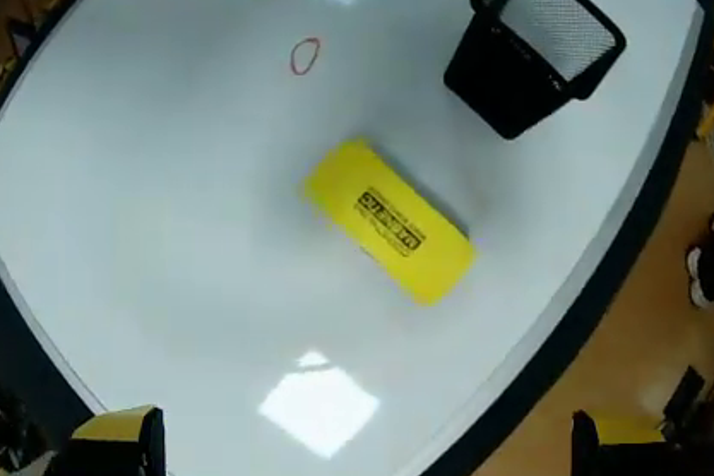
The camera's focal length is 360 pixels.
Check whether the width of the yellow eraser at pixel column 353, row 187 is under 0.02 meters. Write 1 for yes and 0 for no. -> 0
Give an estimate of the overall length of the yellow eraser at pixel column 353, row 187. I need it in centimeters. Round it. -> 11
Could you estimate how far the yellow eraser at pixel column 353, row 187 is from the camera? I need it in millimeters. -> 219
